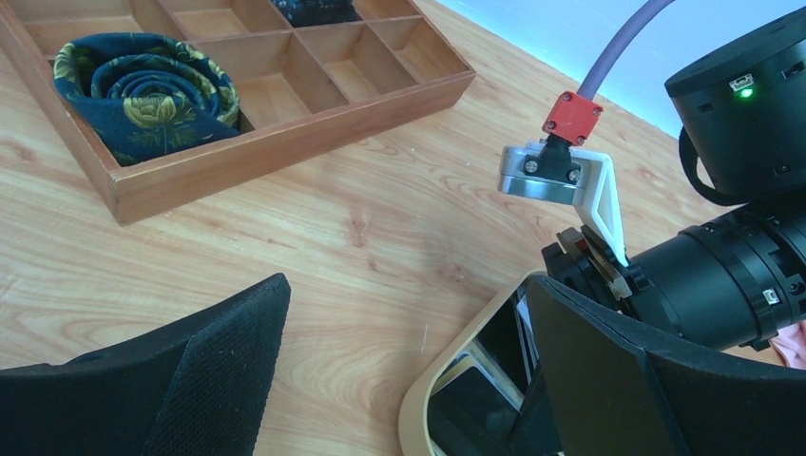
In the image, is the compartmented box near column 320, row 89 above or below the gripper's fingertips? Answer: The compartmented box near column 320, row 89 appears above the gripper's fingertips in the image.
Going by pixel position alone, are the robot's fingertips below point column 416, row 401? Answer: No.
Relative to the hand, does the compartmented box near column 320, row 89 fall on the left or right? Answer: I'd say left.
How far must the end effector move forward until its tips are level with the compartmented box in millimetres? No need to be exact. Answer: The compartmented box is 224 mm ahead.
